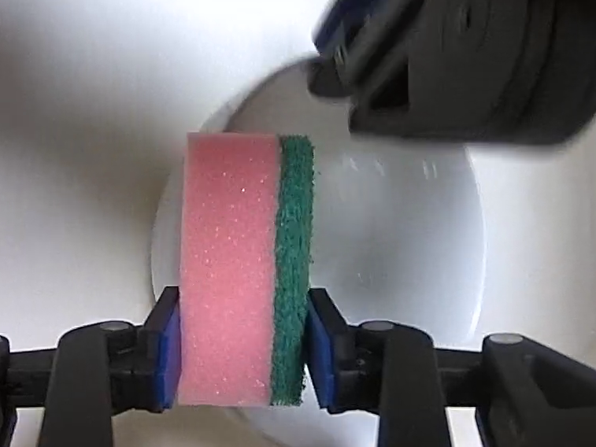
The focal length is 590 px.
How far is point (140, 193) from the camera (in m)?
0.18
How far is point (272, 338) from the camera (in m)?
0.12
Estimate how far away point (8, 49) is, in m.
0.16
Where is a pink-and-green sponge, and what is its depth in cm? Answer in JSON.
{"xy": [247, 271], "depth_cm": 12.4}
